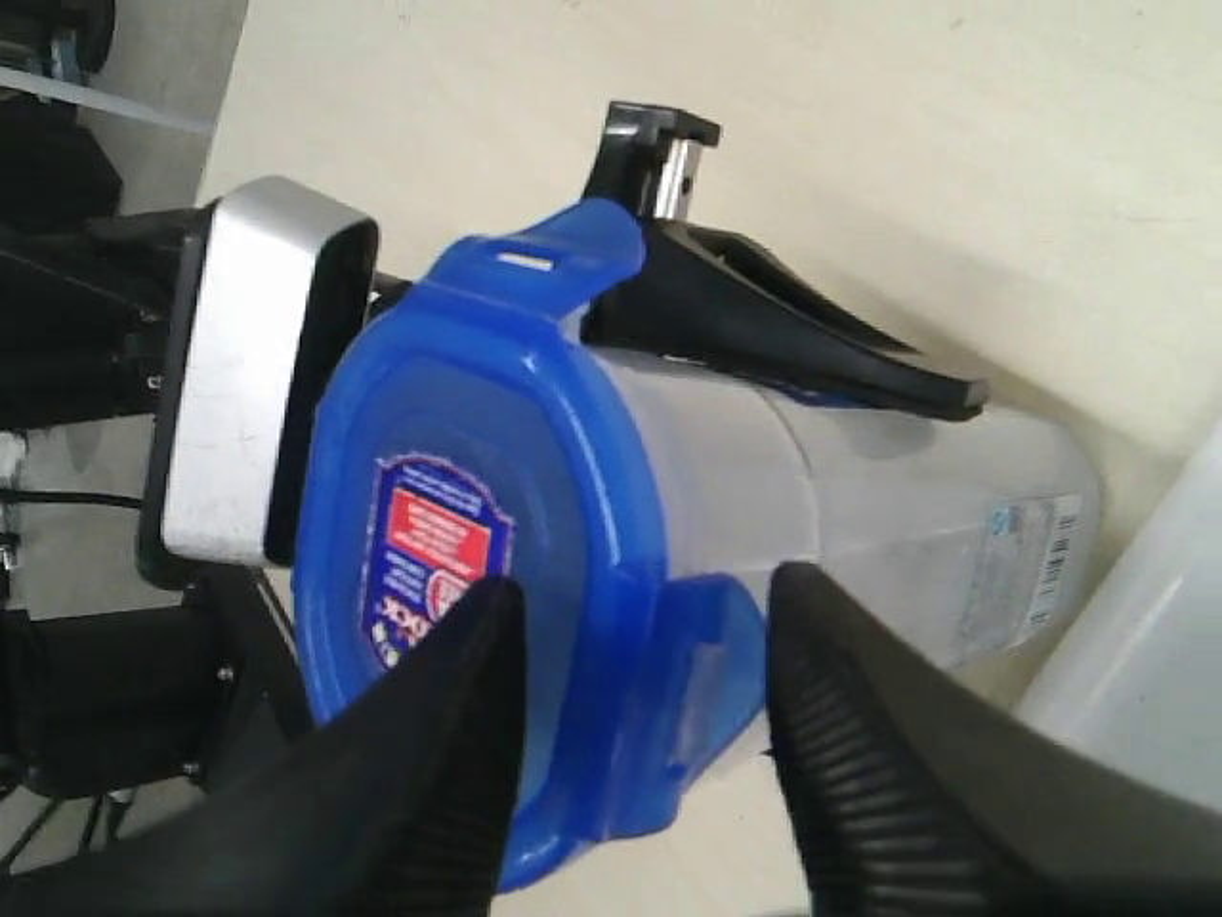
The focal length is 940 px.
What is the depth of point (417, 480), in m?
0.136
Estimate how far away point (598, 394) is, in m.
0.111
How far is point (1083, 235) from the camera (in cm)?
24.3
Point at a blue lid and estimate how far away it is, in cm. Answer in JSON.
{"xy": [478, 453], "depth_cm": 12.4}
